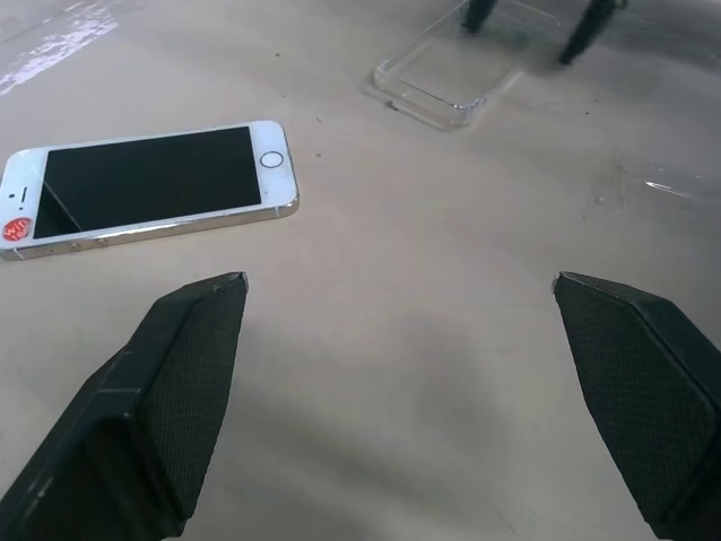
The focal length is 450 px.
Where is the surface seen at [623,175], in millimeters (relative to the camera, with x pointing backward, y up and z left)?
(-209, 45, -124)

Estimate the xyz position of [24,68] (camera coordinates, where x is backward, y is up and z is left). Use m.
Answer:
(-0.234, 0.108, 0.179)

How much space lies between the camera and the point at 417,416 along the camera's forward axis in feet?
0.455

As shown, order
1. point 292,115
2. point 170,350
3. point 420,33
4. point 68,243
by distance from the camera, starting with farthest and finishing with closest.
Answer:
1. point 420,33
2. point 292,115
3. point 68,243
4. point 170,350

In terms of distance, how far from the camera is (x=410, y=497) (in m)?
0.126

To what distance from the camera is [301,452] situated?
0.132 metres

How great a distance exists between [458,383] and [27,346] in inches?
5.81

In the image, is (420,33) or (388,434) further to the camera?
(420,33)

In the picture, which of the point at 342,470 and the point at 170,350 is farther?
the point at 342,470

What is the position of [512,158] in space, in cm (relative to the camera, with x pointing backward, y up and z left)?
(-21.5, 5.4, -7.3)

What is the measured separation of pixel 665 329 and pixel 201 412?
0.247 feet

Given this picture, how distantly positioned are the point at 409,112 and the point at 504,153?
0.174 ft

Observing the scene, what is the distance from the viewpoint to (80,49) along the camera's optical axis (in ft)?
0.810

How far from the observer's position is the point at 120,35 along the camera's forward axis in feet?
0.841

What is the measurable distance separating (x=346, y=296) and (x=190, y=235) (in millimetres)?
71

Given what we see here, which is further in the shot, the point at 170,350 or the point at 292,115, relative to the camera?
the point at 292,115

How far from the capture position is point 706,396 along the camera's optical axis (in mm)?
58

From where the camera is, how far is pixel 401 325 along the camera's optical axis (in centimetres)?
15.9

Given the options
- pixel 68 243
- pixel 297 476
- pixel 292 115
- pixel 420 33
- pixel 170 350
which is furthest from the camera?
pixel 420 33

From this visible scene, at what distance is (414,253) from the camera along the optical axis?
181mm

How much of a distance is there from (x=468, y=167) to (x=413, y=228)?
4.8 cm

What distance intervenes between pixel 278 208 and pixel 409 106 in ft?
0.320

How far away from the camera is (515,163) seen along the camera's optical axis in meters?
0.213
